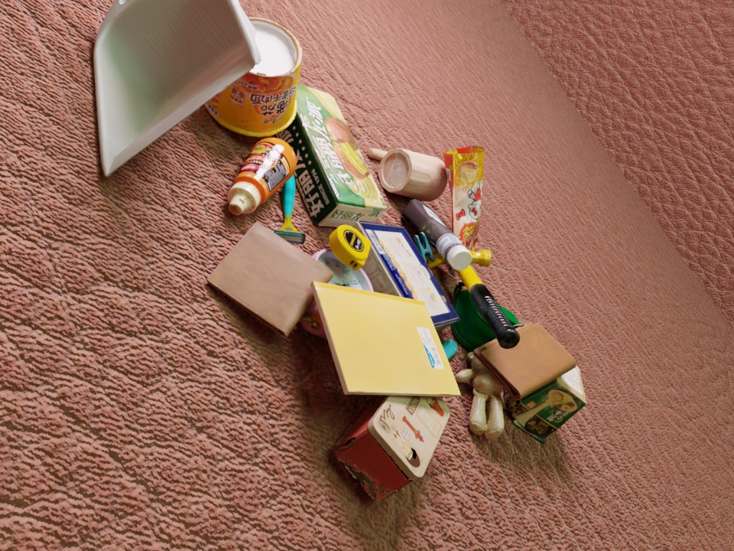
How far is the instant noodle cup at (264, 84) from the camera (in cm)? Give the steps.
Endpoints: (288, 30), (236, 133)
True span ≈ 16.1 cm
Span in pixels = √((288 - 236)² + (133 - 30)²) = 115 px
Focal length ≈ 700 px
Depth = focal length · true span / span in pixels = 700 · 16.1 / 115 = 98.0 cm
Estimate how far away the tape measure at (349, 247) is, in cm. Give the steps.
Endpoints: (331, 232), (365, 263)
True span ≈ 6.0 cm
Span in pixels = √((365 - 331)² + (263 - 232)²) = 46 px
Depth = focal length · true span / span in pixels = 700 · 6.0 / 46 = 91.3 cm
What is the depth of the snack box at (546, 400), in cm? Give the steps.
Endpoints: (505, 411), (582, 378)
True span ≈ 13.7 cm
Span in pixels = √((582 - 505)² + (411 - 378)²) = 84 px
Depth = focal length · true span / span in pixels = 700 · 13.7 / 84 = 114.2 cm
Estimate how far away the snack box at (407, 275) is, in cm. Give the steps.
Endpoints: (370, 222), (438, 329)
True span ≈ 18.8 cm
Span in pixels = √((438 - 370)² + (329 - 222)²) = 127 px
Depth = focal length · true span / span in pixels = 700 · 18.8 / 127 = 103.6 cm
